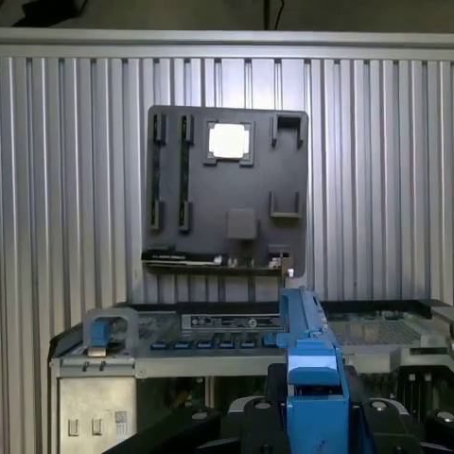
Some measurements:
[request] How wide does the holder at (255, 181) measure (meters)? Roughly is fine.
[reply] approximately 0.20 meters
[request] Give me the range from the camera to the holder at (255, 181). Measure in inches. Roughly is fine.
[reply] approximately 19 inches
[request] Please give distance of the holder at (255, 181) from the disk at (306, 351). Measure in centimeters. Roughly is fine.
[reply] approximately 37 centimeters
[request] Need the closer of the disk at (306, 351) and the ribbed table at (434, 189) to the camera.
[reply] the disk
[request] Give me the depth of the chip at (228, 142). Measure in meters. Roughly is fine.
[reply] approximately 0.46 meters
